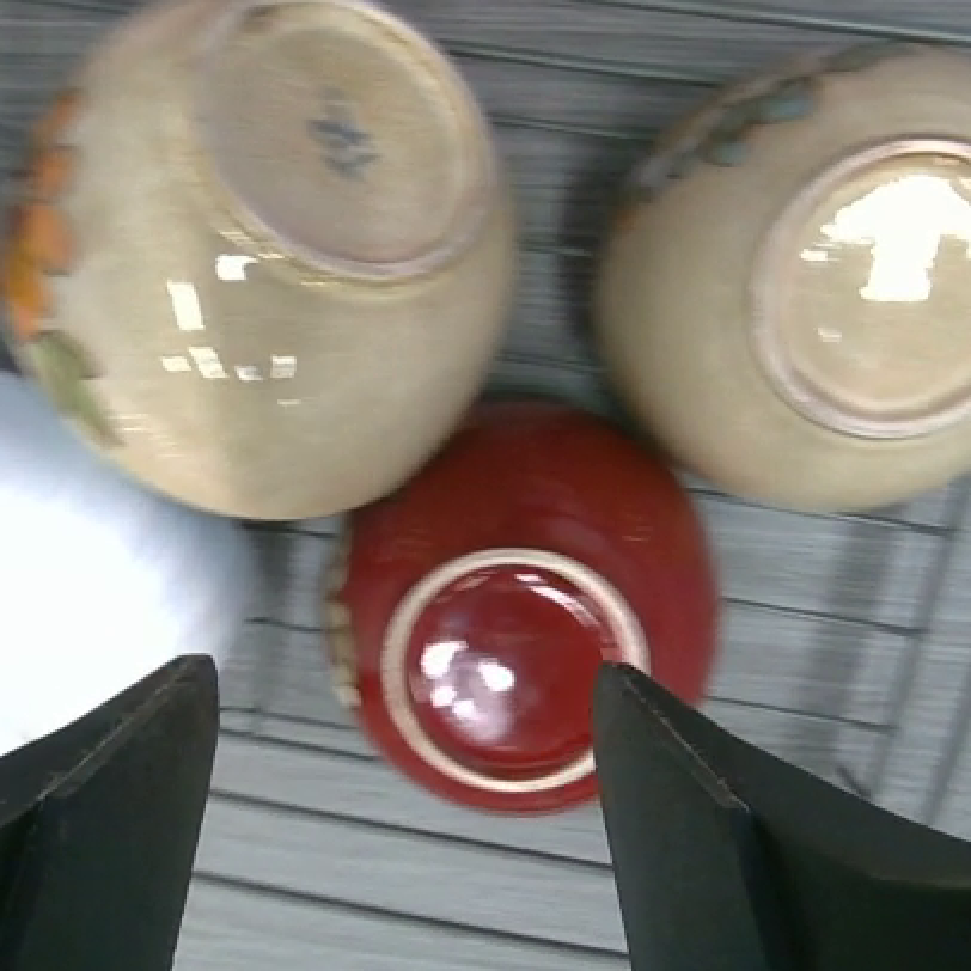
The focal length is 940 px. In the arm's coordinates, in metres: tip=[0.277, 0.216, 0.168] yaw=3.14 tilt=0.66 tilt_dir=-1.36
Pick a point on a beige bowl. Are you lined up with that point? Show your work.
Beige bowl: at (850, 276)
Where the gripper would land if lowered straight down: (449, 588)
Offset right in the picture ≈ 0.079 m
Offset up in the picture ≈ 0.067 m
Picture right, in the arm's axes = (cos(yaw), sin(yaw)) = (cos(3.14), sin(3.14)) = (-1.000, 0.002)
Picture up, in the arm's axes = (-sin(yaw), cos(yaw)) = (-0.002, -1.000)
Move = offset right · picture right + offset up · picture up = 0.079 · (-1.000, 0.002) + 0.067 · (-0.002, -1.000) = (-0.079, -0.067) m
Target = tip + move = (0.277, 0.216) + (-0.079, -0.067) = (0.198, 0.149) m
Length of the move = √((-0.079)² + (-0.067)²) = 0.104 m
Lined up (within 0.02 m)? 0.104 ≥ 0.02, so no
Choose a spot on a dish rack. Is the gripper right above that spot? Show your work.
Dish rack: at (962, 651)
Where the gripper would land if lowered straight down: (449, 588)
Offset right in the picture ≈ 0.148 m
Offset up in the picture ≈ -0.037 m
Picture right, in the arm's axes = (cos(yaw), sin(yaw)) = (cos(3.14), sin(3.14)) = (-1.000, 0.002)
Picture up, in the arm's axes = (-sin(yaw), cos(yaw)) = (-0.002, -1.000)
Move = offset right · picture right + offset up · picture up = 0.148 · (-1.000, 0.002) + (-0.037) · (-0.002, -1.000) = (-0.148, 0.037) m
Target = tip + move = (0.277, 0.216) + (-0.148, 0.037) = (0.129, 0.253) m
Length of the move = √((-0.148)² + 0.037²) = 0.153 m
Lined up (within 0.02 m)? 0.153 ≥ 0.02, so no
